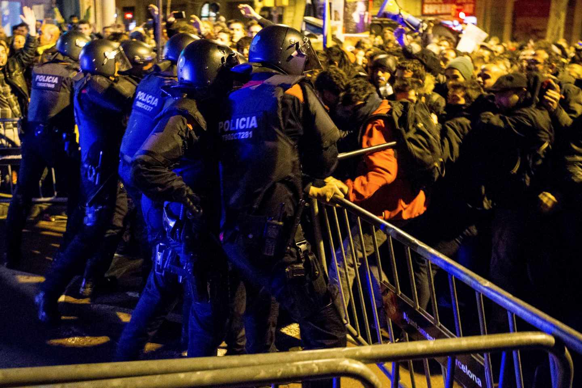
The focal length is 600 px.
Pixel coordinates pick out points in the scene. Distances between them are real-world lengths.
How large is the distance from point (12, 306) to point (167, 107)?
2.64 metres

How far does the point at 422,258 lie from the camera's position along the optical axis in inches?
170

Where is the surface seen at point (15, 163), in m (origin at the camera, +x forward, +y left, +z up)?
(6.93, 3.18, 0.35)

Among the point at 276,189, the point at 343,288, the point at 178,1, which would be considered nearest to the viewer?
the point at 276,189

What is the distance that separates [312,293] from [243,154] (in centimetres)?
77

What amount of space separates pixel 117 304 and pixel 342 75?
2.55 metres

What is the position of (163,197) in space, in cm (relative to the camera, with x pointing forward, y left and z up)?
(297, 63, -2)

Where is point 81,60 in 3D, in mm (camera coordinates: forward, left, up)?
(4531, 1581, 1009)

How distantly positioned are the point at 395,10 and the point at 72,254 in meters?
7.79

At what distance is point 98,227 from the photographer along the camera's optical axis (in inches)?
176

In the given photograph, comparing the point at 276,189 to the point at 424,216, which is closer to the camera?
the point at 276,189

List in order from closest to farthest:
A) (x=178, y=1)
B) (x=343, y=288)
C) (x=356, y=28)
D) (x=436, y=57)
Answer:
(x=343, y=288), (x=436, y=57), (x=356, y=28), (x=178, y=1)

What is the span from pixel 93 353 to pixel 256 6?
8.41 meters

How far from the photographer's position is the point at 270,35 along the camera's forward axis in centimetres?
321

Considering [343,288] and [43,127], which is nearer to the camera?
[343,288]

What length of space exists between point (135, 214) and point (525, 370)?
12.3 feet

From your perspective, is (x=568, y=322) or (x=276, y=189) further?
(x=568, y=322)

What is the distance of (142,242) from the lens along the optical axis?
4930 millimetres

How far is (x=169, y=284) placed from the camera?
3295 millimetres

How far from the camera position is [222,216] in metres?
3.09

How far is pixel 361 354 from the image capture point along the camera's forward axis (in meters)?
1.71

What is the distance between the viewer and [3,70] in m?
8.17

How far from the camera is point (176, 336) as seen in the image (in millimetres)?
4355
